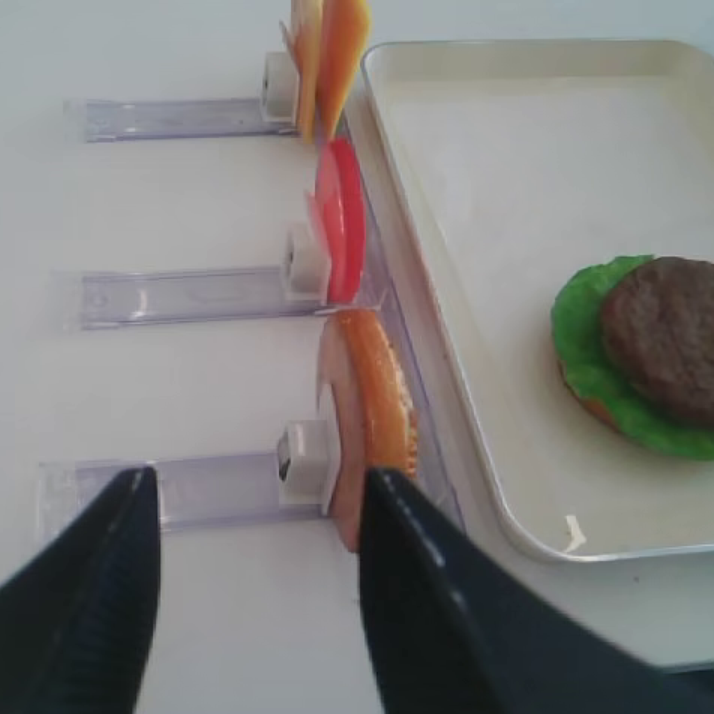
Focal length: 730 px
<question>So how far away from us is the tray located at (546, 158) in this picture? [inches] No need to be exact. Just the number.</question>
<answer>19</answer>
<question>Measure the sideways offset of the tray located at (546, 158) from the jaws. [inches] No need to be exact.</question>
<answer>8 to the right</answer>
